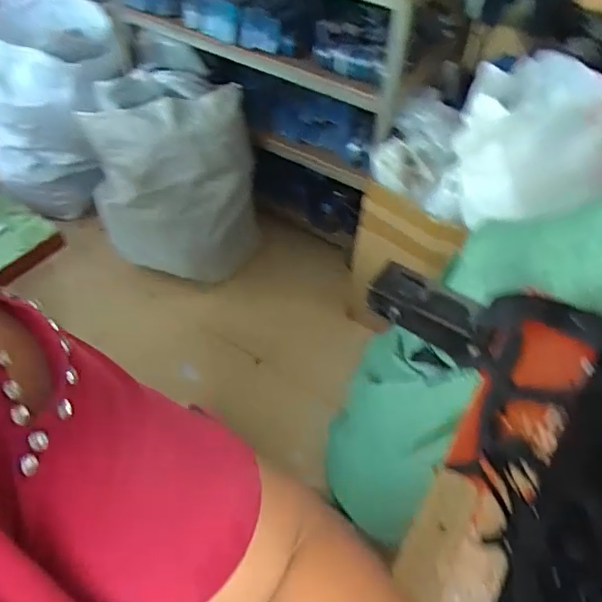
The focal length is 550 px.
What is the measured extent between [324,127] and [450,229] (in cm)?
52.8

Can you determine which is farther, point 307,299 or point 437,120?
point 307,299

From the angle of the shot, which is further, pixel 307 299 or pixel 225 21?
pixel 307 299

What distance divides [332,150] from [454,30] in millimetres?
495

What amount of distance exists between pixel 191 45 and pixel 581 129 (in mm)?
1084

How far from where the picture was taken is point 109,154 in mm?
1637

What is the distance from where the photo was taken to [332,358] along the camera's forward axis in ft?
5.839

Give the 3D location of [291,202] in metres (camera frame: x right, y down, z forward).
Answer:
(-0.034, -0.347, 1.951)

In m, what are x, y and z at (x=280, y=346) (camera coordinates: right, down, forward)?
(-0.065, 0.146, 1.787)

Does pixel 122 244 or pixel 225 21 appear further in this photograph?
pixel 122 244

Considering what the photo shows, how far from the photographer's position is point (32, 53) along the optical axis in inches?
59.07

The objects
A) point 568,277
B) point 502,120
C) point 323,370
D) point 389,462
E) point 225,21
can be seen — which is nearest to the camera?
point 568,277

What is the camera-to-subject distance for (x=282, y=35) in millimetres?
1486

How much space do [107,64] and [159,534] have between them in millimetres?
1679

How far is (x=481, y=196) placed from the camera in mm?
1389

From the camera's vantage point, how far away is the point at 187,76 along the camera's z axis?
1.662m

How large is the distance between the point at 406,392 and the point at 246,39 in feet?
3.383

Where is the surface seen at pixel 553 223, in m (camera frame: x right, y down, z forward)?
(0.395, -0.122, 0.864)

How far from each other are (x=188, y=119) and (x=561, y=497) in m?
1.406

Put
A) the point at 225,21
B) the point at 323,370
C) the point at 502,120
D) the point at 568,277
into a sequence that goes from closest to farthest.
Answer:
the point at 568,277, the point at 502,120, the point at 225,21, the point at 323,370

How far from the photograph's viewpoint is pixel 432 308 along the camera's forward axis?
29.36 inches

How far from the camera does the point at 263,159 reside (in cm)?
186.7

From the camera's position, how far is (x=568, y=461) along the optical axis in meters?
0.566
